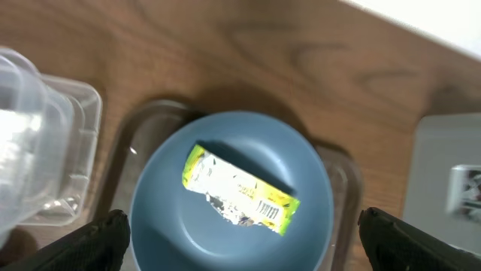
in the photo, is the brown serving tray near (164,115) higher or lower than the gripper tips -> Higher.
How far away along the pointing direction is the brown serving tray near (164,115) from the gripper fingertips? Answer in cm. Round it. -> 18
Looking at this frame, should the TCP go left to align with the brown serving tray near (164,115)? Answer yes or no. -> Yes.
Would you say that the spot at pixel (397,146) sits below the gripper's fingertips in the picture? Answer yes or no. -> No.
